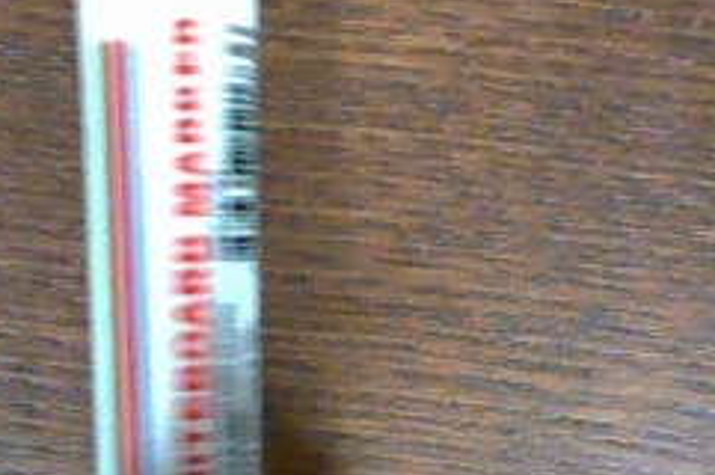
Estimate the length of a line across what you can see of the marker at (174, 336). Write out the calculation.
Real size ≈ 1.4 cm
Endpoints: (93, 338), (256, 336)
Apparent size = √((256 − 93)² + (338 − 336)²) = 163 px
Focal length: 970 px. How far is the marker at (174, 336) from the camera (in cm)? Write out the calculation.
Distance = focal length × real size ÷ apparent size = 970 × 1.4 ÷ 163 = 8.3 cm
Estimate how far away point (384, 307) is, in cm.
9.8
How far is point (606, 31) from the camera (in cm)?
9.4
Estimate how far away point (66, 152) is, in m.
0.099
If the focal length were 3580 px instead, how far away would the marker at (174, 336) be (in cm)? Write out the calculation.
Distance = focal length × real size ÷ apparent size = 3580 × 1.4 ÷ 163 = 30.7 cm
